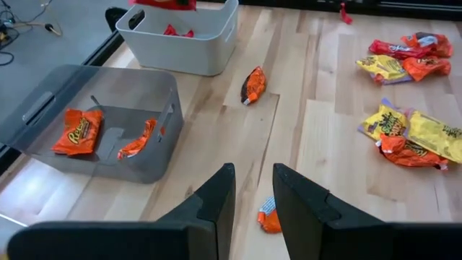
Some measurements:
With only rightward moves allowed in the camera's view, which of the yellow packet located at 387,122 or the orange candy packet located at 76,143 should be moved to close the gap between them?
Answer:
the orange candy packet
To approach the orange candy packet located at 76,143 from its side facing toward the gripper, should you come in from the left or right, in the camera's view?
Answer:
right
